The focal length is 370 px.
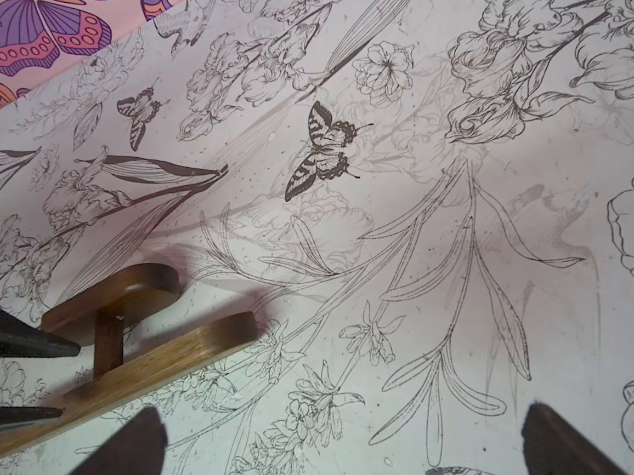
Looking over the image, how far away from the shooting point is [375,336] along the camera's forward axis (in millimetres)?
246

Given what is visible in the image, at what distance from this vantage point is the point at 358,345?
250 mm

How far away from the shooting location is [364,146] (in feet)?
0.967

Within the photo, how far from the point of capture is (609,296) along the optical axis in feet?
0.636

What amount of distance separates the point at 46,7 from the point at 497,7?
59.0 cm

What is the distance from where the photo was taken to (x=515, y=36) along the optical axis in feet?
0.865

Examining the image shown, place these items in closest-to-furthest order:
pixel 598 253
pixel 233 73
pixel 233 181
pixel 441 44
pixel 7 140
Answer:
pixel 598 253, pixel 441 44, pixel 233 181, pixel 233 73, pixel 7 140

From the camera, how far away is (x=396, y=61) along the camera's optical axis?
0.306m

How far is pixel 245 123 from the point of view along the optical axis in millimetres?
364

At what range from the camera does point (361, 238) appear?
27.2 cm

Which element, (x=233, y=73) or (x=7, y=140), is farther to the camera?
(x=7, y=140)

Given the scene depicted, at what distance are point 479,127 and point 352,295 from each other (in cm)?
14.4

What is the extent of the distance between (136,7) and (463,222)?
1.801ft

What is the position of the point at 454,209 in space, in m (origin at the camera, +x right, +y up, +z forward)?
(0.095, 0.018, 0.247)

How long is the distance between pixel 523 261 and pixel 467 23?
0.620 feet

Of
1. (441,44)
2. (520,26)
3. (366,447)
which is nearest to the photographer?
(366,447)

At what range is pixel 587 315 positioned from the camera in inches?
7.72

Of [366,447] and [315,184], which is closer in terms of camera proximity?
[366,447]

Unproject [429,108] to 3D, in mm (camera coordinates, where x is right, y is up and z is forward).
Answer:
(88, 94, 278)

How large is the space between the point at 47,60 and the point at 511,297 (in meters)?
0.724

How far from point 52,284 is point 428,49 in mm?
439

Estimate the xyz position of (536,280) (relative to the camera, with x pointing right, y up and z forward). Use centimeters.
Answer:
(13.1, -2.4, 21.2)

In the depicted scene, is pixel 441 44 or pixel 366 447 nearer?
pixel 366 447
